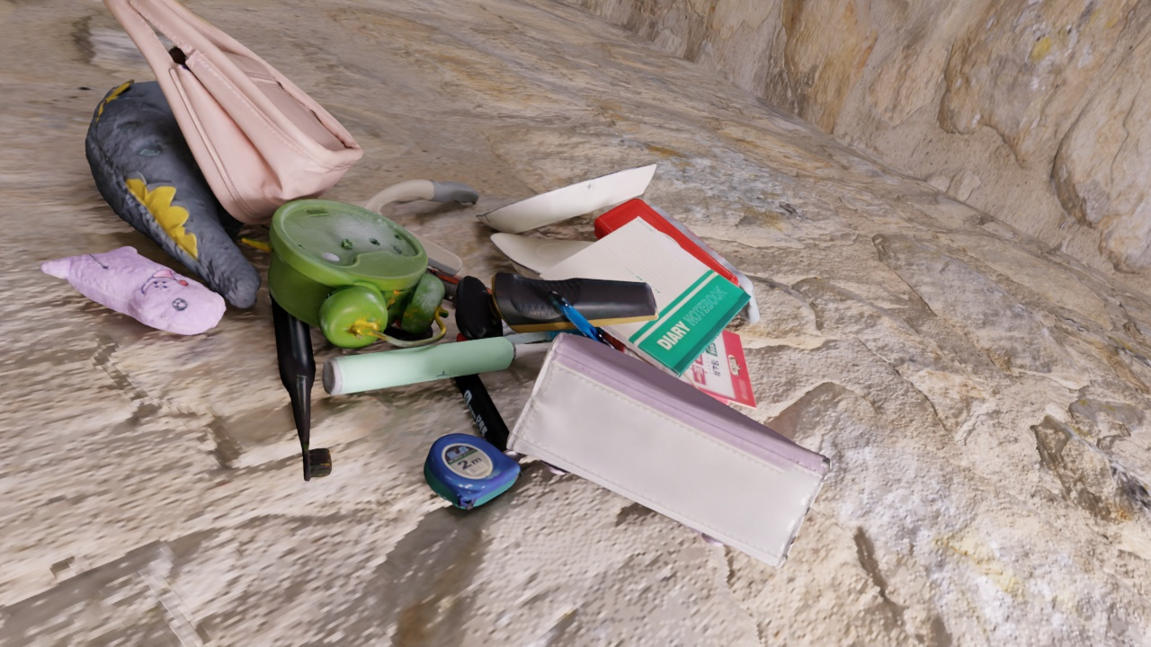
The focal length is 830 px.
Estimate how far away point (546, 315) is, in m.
0.647
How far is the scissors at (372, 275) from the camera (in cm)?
73.1
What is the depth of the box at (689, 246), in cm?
98.1
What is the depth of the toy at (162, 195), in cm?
70.2
